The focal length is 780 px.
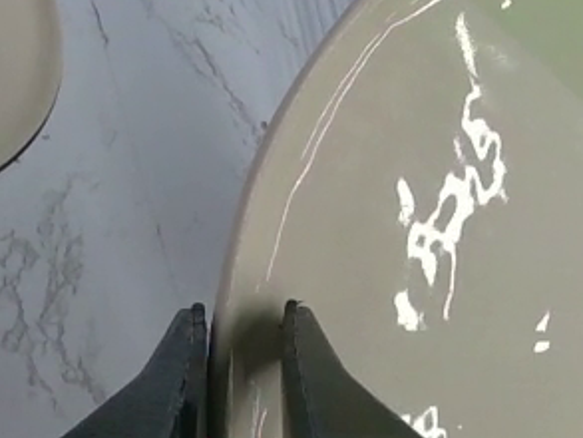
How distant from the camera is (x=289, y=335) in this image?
12.6cm

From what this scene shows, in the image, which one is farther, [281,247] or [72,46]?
[72,46]

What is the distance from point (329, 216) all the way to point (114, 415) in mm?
73

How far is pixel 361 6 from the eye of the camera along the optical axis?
0.154 metres

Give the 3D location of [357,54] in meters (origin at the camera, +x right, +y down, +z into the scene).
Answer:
(0.013, -0.032, 0.156)

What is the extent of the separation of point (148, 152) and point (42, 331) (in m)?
0.125

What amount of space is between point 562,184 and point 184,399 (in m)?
0.122

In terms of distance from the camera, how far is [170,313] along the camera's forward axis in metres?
0.388

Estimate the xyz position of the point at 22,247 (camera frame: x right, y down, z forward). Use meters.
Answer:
(-0.120, 0.013, 0.343)

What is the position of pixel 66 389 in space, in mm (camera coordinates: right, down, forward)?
(-97, 73, 330)

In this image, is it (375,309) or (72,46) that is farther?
(72,46)

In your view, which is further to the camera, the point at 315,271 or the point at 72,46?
the point at 72,46

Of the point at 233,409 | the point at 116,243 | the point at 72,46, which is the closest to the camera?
the point at 233,409

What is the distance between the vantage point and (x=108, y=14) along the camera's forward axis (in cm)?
44.0

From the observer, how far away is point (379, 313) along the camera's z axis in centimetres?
16.3

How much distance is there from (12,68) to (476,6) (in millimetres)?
225

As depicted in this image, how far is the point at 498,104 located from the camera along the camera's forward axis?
17.6 centimetres

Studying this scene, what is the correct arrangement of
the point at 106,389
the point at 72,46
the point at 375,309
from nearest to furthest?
1. the point at 375,309
2. the point at 106,389
3. the point at 72,46

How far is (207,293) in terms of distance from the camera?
411 mm

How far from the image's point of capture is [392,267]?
16.4cm

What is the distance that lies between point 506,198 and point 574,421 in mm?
58

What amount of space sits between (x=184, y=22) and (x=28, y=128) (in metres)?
0.192

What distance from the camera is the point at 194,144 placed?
0.449 meters
